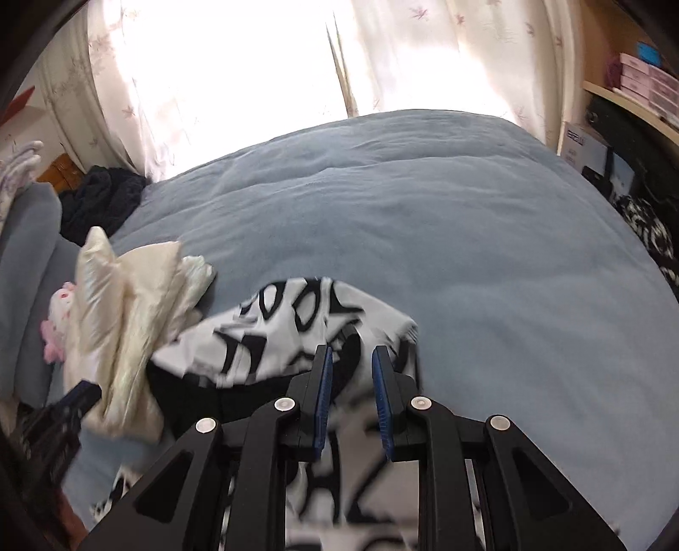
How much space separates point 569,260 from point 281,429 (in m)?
0.44

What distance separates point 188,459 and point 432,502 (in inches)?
2.58

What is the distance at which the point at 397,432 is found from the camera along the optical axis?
69mm

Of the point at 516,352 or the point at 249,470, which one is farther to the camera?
the point at 516,352

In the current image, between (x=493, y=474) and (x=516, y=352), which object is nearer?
(x=493, y=474)

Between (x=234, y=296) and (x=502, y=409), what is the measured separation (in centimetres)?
37.6

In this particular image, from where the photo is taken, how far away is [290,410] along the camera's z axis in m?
0.07

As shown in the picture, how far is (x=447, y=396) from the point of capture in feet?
0.77

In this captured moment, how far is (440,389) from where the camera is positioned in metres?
0.24

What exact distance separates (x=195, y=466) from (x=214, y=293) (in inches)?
14.44

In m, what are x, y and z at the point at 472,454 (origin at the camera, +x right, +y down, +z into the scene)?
(0.039, 0.050, 0.061)

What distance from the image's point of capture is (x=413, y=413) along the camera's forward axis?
0.07 meters

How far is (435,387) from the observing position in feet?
0.80

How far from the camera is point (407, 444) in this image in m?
0.07

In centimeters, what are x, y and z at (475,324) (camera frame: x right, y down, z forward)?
(15.5, 4.2, 27.8)

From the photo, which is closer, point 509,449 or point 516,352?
point 509,449

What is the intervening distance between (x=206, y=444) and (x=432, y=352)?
0.25 m

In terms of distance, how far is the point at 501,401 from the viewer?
0.721 feet

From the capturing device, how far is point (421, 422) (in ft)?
0.23

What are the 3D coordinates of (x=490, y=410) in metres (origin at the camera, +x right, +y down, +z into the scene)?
(0.150, 0.124, 0.218)
